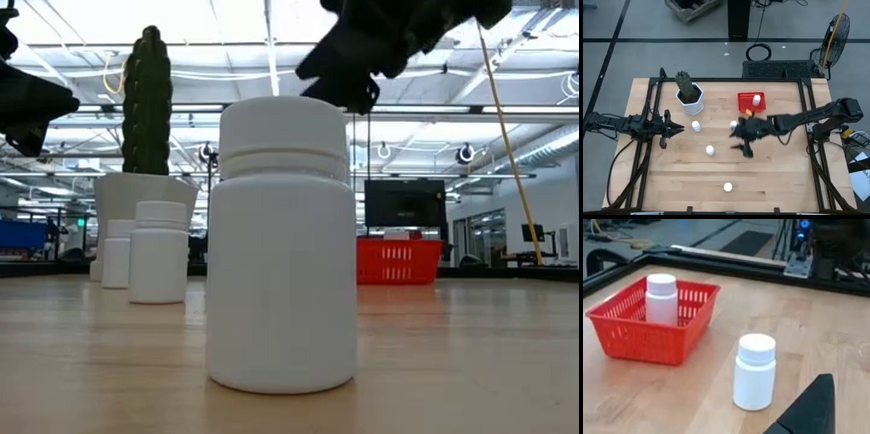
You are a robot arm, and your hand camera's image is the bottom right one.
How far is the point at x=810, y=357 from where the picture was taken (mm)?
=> About 480 mm
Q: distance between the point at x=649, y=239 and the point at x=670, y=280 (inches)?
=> About 128.8 in
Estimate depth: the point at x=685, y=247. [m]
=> About 0.876 m
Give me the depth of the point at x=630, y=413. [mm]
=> About 378 mm
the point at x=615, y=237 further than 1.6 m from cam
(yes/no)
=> Yes
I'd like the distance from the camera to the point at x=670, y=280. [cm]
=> About 50.7 cm
